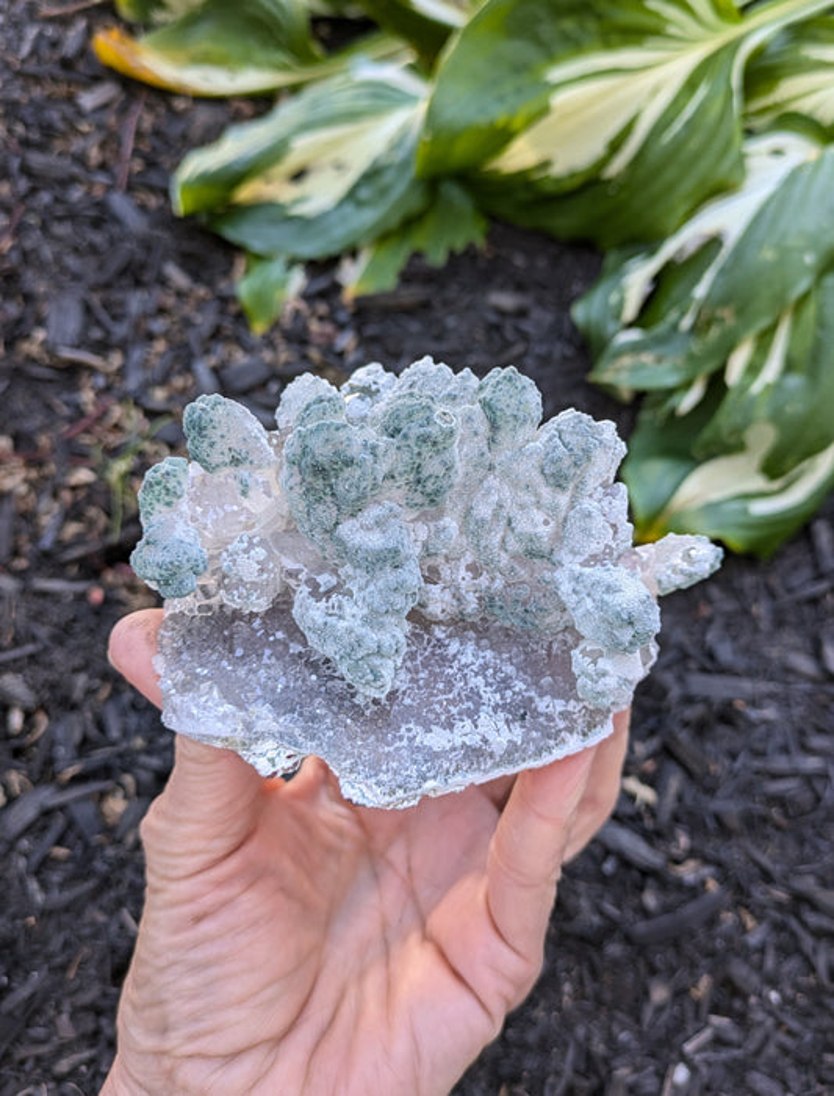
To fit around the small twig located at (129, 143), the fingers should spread 0.4 centimetres.
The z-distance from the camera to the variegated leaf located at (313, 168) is 57.1 centimetres.
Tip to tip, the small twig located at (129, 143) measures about 3.7 centimetres.
